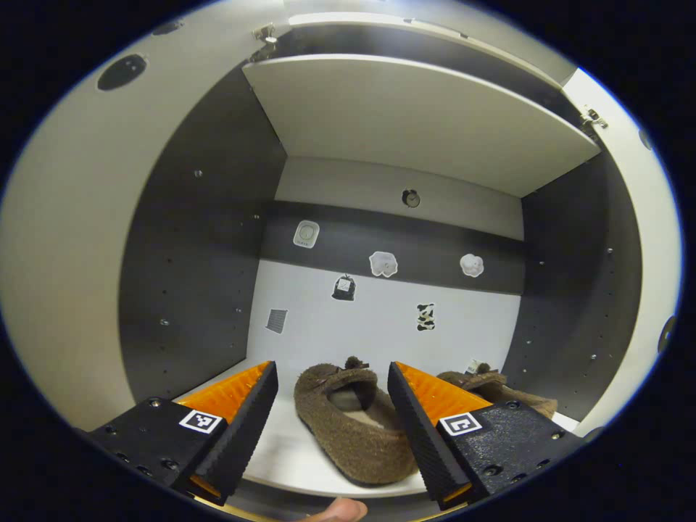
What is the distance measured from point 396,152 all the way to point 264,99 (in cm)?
23.0

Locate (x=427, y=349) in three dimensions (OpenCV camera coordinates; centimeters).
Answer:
(13.8, 17.0, 35.5)

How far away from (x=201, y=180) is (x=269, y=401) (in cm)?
22.0

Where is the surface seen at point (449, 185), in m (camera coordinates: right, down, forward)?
(0.188, -0.159, 0.379)

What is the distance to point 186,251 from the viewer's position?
0.18m

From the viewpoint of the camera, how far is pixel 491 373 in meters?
0.22

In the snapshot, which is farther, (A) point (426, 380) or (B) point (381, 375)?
(B) point (381, 375)

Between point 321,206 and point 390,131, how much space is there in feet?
0.60

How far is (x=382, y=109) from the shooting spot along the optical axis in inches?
9.49

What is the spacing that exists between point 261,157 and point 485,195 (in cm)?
40.0

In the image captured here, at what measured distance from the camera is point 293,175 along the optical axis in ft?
1.28

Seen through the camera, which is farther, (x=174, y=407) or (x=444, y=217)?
(x=444, y=217)

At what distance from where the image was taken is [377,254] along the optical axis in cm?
37.4

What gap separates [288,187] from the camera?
1.275 feet

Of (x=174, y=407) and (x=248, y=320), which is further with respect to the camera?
(x=248, y=320)

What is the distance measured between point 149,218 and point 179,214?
38mm

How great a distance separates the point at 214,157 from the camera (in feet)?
0.61

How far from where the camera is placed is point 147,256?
0.429 feet

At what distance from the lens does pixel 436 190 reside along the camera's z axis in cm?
37.9

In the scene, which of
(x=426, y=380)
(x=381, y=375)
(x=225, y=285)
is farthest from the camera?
(x=381, y=375)

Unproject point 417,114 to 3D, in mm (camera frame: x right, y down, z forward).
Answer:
(94, -217, 237)

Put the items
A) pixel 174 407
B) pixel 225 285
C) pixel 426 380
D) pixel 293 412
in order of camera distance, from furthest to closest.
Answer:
pixel 225 285
pixel 293 412
pixel 426 380
pixel 174 407

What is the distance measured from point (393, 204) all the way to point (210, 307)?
1.087 feet
